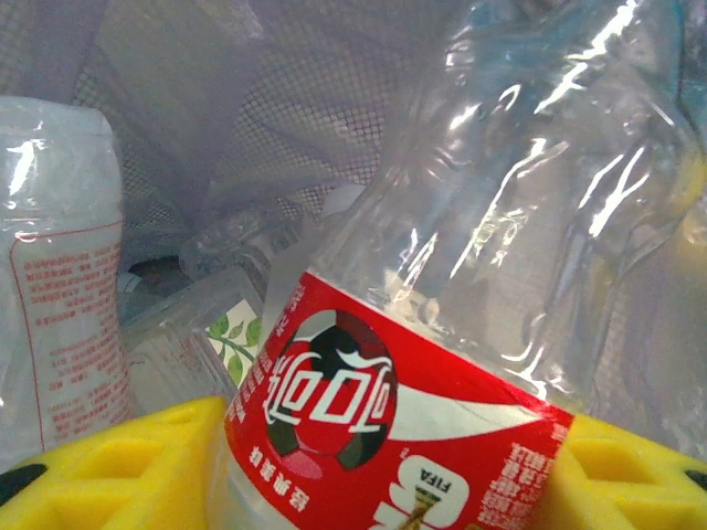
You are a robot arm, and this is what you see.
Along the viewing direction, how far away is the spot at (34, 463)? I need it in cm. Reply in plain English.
The spot at (34, 463) is at a depth of 6.4 centimetres.
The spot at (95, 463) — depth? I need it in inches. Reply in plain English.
Measured from the camera, the spot at (95, 463) is 2.7 inches away.
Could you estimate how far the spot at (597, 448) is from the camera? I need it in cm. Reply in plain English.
From the lens, the spot at (597, 448) is about 7.0 centimetres away.
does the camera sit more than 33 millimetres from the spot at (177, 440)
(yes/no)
yes
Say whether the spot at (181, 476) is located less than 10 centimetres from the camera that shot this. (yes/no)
yes
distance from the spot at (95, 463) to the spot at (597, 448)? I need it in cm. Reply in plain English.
Straight-line distance, the spot at (95, 463) to the spot at (597, 448): 8.1 centimetres.
